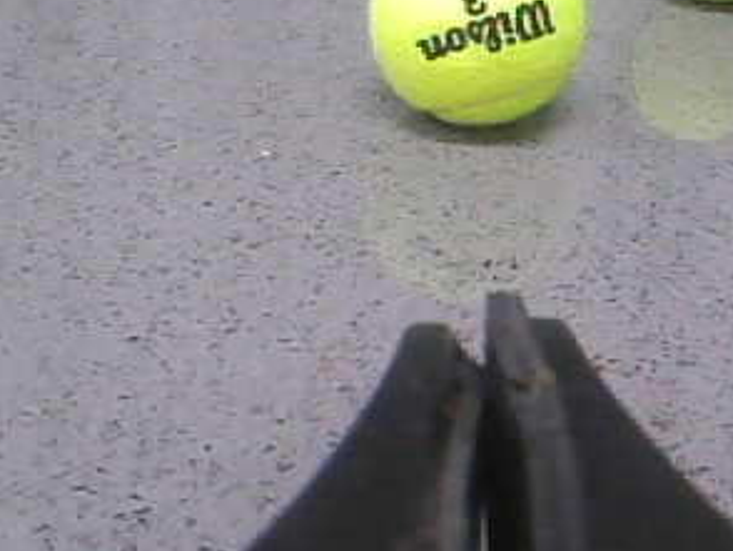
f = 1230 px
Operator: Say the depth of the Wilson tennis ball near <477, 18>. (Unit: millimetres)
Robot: 341 millimetres
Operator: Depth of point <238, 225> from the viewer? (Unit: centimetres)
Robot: 32.5 centimetres
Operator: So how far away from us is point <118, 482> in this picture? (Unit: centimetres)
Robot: 23.8 centimetres
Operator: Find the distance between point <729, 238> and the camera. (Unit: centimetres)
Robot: 32.6 centimetres
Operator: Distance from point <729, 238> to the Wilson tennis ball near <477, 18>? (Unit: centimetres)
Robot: 9.3 centimetres
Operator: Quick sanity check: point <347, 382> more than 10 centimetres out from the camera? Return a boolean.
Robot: true
